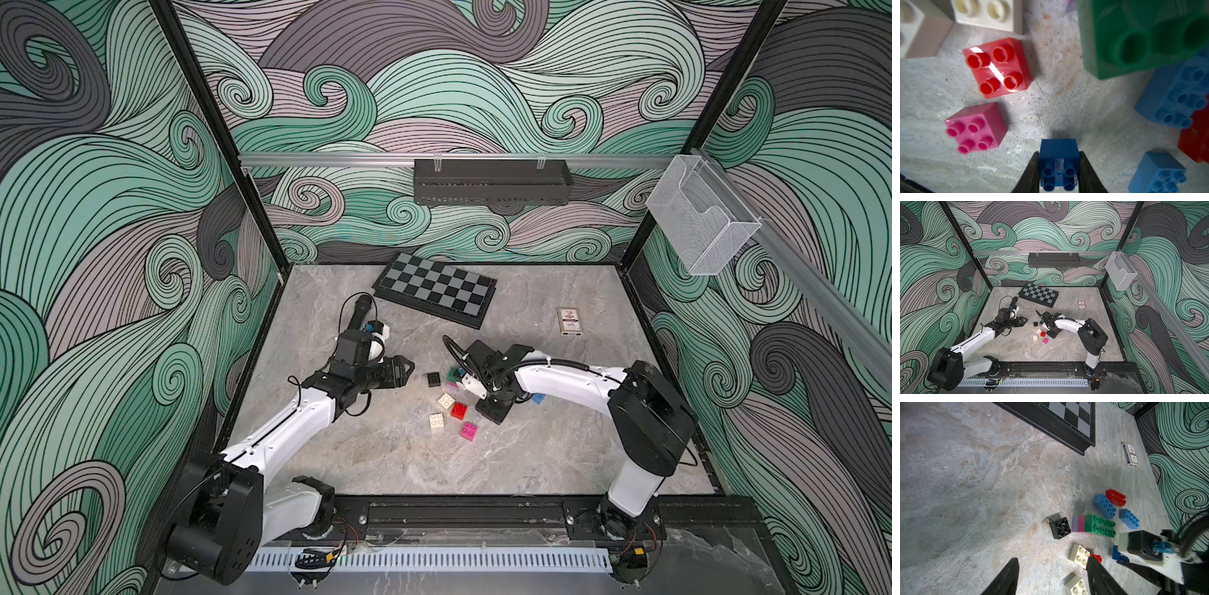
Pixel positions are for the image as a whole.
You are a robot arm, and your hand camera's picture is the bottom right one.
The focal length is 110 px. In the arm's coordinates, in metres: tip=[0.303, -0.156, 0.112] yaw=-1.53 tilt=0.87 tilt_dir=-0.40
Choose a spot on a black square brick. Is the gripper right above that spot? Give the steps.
Black square brick: pixel (1060, 528)
Going straight down, the gripper lands at: (1023, 548)
Gap right in the image ≈ 0.062 m
Gap up in the image ≈ 0.033 m
Image right, in the arm's axes = (cos(yaw), sin(yaw)) = (cos(-1.53), sin(-1.53)) = (0.041, -0.999)
Image up, in the arm's axes = (-sin(yaw), cos(yaw)) = (0.999, 0.041)
Move = gap right × image right + gap up × image up = 0.062 × (0.041, -0.999) + 0.033 × (0.999, 0.041) = (0.036, -0.061) m
Target = tip + move = (0.303, -0.156) + (0.036, -0.061) = (0.339, -0.217) m
Distance to move = √(0.036² + (-0.061)²) = 0.071 m
Lined up (within 0.02 m)? 0.071 ≥ 0.02, so no
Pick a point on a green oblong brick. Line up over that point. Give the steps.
Green oblong brick: pixel (1099, 525)
Going straight down, the gripper lands at: (1023, 548)
Gap right in the image ≈ 0.128 m
Gap up in the image ≈ 0.038 m
Image right, in the arm's axes = (cos(yaw), sin(yaw)) = (cos(-1.53), sin(-1.53)) = (0.041, -0.999)
Image up, in the arm's axes = (-sin(yaw), cos(yaw)) = (0.999, 0.041)
Move = gap right × image right + gap up × image up = 0.128 × (0.041, -0.999) + 0.038 × (0.999, 0.041) = (0.043, -0.126) m
Target = tip + move = (0.303, -0.156) + (0.043, -0.126) = (0.346, -0.282) m
Distance to move = √(0.043² + (-0.126)²) = 0.133 m
Lined up before moving (within 0.02 m)? 0.133 ≥ 0.02, so no
